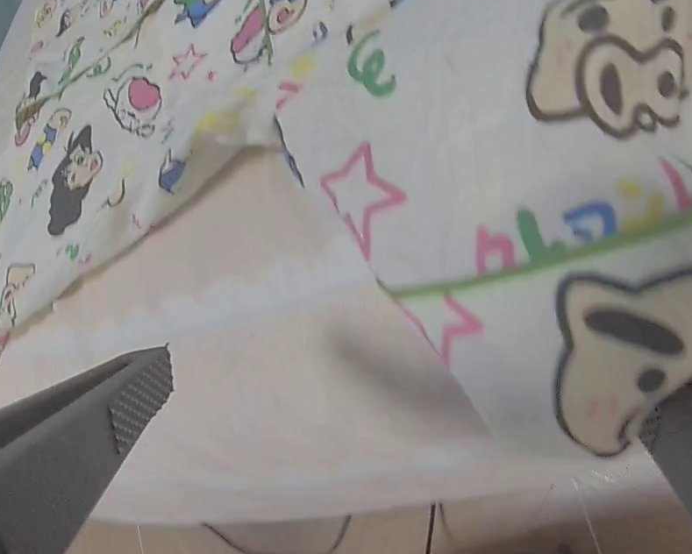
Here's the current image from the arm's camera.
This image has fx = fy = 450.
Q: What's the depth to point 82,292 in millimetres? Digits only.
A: 233
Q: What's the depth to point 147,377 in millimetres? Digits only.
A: 94
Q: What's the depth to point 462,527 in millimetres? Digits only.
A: 533
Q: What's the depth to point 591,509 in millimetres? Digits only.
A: 456
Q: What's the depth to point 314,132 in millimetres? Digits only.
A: 121
